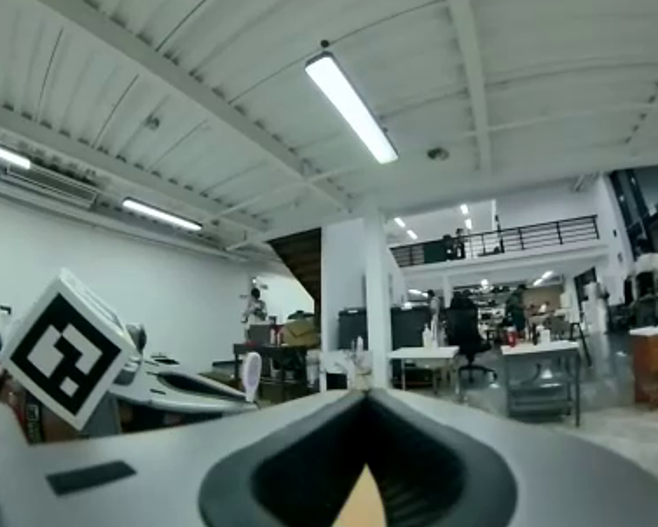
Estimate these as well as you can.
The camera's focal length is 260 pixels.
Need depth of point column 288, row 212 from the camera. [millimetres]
Maybe 4174 millimetres.
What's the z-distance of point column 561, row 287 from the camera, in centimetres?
I'd say 381.9 centimetres.
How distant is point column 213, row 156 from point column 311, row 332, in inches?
It's about 107.6 inches.
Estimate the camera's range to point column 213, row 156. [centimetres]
Around 276.1 centimetres.
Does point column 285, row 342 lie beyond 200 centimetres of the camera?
yes
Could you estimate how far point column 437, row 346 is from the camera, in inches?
109.7 inches or so.
